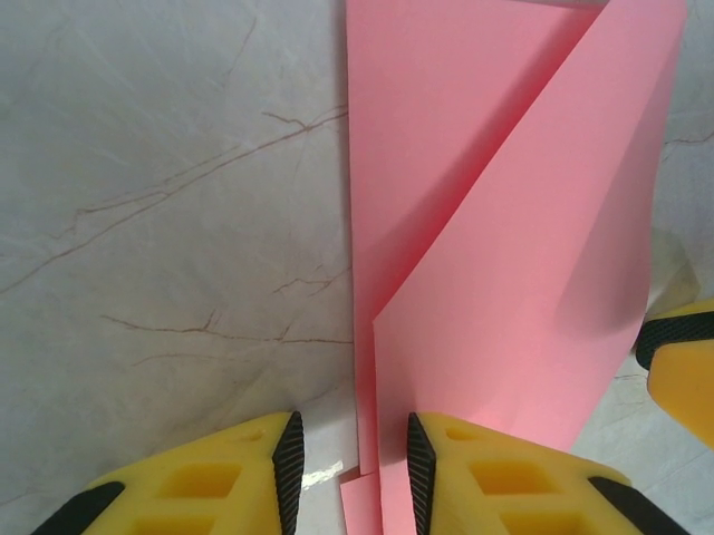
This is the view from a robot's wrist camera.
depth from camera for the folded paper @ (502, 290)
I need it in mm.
roughly 107 millimetres
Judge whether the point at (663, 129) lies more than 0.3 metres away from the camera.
no
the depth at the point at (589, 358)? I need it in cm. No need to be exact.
roughly 13 centimetres
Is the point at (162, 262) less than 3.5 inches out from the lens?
yes
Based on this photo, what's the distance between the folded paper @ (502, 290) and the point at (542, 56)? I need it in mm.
roughly 53 millimetres
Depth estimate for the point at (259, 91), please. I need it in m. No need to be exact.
roughly 0.07 metres
